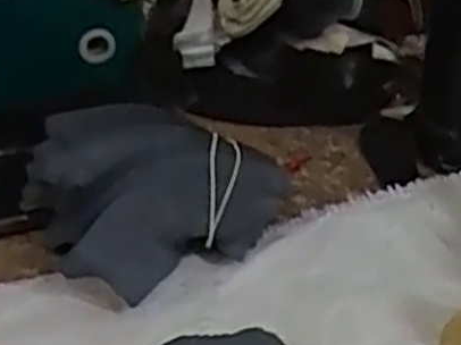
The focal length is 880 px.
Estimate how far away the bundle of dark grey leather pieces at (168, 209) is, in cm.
49.9
